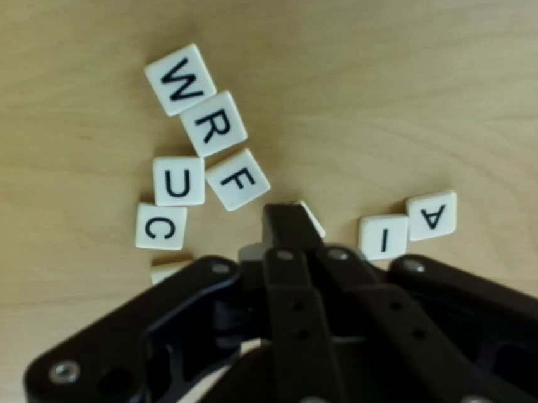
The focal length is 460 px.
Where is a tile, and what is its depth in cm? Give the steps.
Pixel: (179, 79)
Endpoints: (168, 54), (193, 105)
Apparent size = sqrt((193 - 168)**2 + (105 - 54)**2) = 57 px
Real size ~ 1.9 cm
Depth = focal length * real size / apparent size = 460 * 1.9 / 57 = 15.3 cm
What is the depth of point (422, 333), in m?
0.089
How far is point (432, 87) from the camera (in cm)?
16.4
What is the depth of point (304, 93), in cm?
16.2
